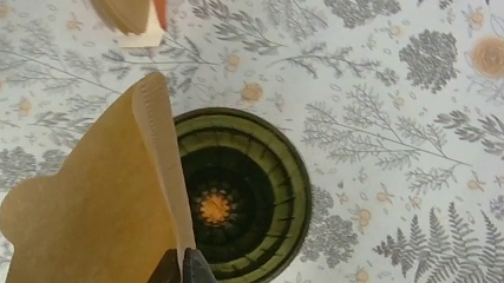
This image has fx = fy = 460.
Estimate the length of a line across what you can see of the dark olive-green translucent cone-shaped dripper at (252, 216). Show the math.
True size ~ 9.8 cm
Endpoints: (233, 109), (265, 282)
Size in pixels = sqrt((265 - 233)**2 + (282 - 109)**2) = 176 px
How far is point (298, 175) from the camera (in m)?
0.260
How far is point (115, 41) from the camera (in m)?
0.480
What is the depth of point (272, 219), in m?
0.288
